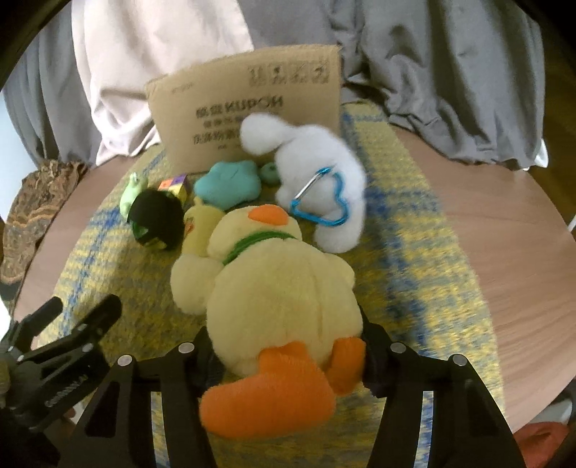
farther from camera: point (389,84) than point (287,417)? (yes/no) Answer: Yes.
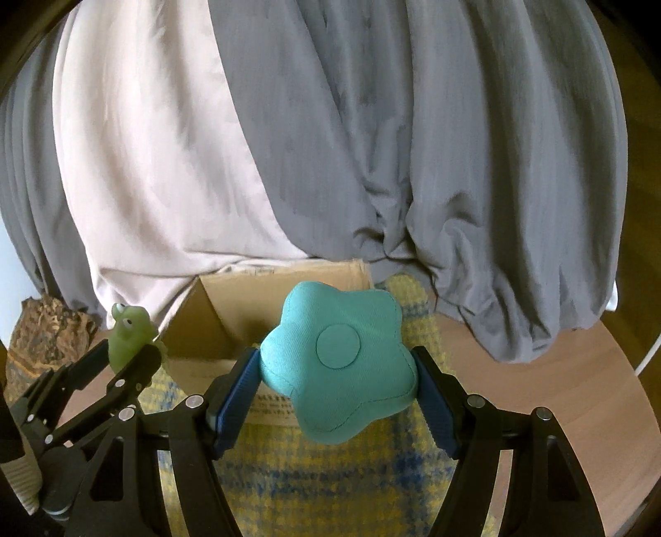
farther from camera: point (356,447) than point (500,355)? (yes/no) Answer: No.
